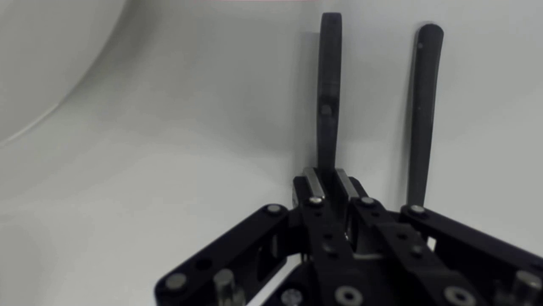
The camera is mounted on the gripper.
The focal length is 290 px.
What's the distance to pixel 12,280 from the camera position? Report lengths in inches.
6.1 in
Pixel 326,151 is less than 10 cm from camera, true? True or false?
false
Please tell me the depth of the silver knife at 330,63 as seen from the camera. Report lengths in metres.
0.149 m
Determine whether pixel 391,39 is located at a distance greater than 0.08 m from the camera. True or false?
true
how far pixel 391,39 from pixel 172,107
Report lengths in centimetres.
12.5 cm
